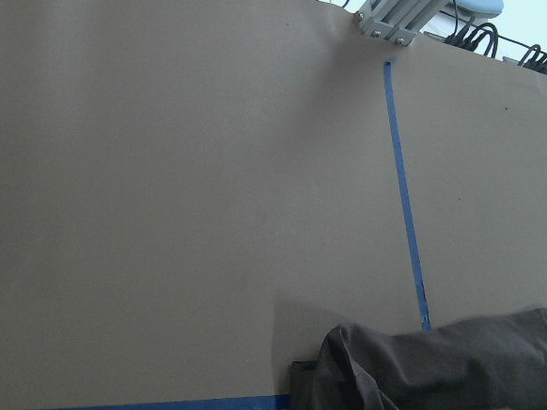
does the point at 526,383 sit further than 0.82 meters away from the lens
(yes/no)
no
does the point at 92,23 sit further than 0.59 meters away from the lens
(yes/no)
no
does the point at 303,372 sit further than 0.22 meters away from the lens
(yes/no)
yes
does the point at 15,69 sit further than 0.2 meters away from the lens
(yes/no)
yes
does the point at 508,218 sit further than 1.2 meters away from the lens
(yes/no)
no
does the point at 296,16 sit further than 1 meter away from the lens
(yes/no)
no
The point at 343,183 is how far from the camera in m?
0.418 meters
Distance between the point at 296,16 and the point at 92,23 please
(Unit: m)
0.209 meters
